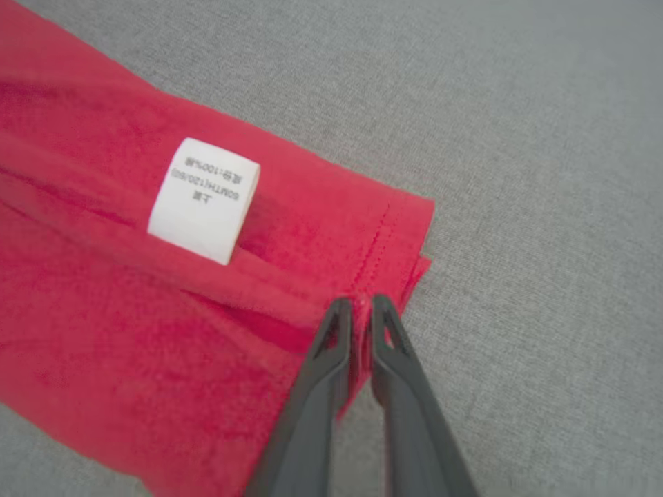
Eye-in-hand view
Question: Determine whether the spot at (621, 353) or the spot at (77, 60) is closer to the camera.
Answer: spot at (621, 353)

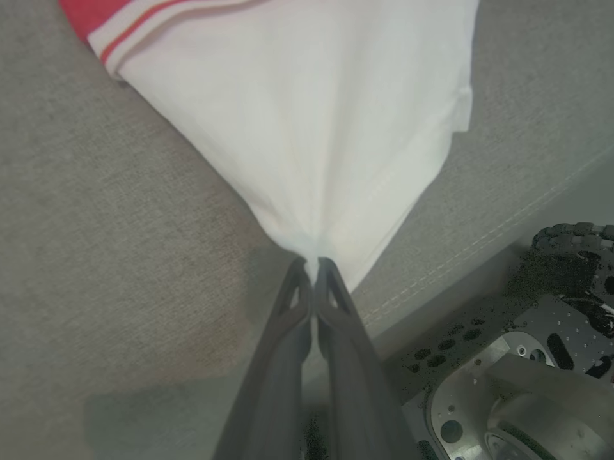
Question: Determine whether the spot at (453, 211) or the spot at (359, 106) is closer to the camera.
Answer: spot at (359, 106)

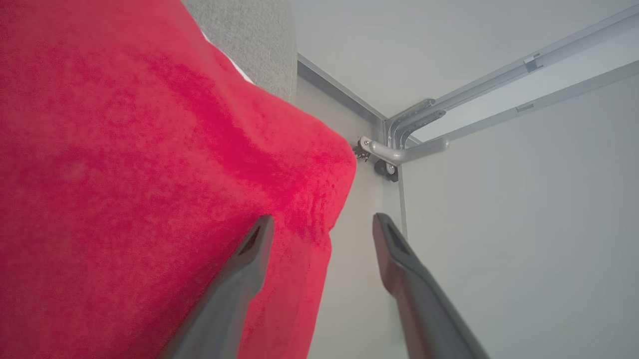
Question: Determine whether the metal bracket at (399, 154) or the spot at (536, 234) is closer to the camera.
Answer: spot at (536, 234)

